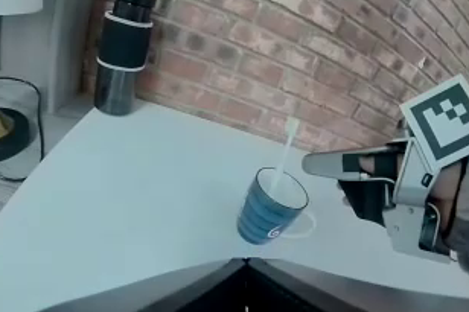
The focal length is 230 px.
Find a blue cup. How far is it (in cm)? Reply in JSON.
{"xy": [270, 207], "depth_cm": 26.5}
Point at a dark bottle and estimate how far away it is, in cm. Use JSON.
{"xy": [121, 47], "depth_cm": 35.0}
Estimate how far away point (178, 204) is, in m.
0.33
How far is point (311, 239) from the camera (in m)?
0.38
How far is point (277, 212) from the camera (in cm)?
26.5
